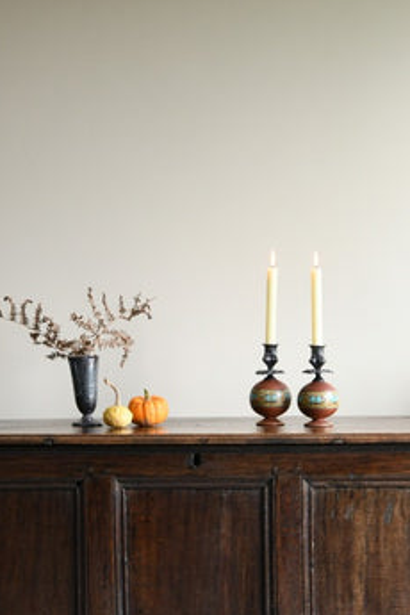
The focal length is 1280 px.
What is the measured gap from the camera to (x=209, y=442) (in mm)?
3223

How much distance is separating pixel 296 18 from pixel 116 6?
55 cm

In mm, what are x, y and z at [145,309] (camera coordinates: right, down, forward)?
(-173, 5, 3713)

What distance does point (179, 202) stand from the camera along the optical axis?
3933 millimetres

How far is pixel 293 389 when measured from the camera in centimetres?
387

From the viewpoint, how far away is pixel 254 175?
393 centimetres

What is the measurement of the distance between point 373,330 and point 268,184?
21.7 inches

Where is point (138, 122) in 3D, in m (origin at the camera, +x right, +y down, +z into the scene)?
(-0.20, -0.57, 3.95)

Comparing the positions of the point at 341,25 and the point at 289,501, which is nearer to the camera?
the point at 289,501

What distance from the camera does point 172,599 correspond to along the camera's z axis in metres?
3.25

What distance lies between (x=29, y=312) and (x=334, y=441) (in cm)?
118

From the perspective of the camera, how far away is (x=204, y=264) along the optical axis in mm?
3922

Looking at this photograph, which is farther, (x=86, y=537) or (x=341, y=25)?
(x=341, y=25)

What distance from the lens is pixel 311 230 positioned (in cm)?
391

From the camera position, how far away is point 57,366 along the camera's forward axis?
395 centimetres

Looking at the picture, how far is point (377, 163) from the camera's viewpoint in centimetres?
391

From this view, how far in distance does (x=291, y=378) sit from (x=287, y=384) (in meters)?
0.02

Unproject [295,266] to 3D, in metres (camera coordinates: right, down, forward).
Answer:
(0.28, -0.13, 3.90)

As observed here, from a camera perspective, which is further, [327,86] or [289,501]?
[327,86]

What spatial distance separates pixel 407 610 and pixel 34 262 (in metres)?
1.57

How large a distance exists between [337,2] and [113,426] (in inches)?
59.3
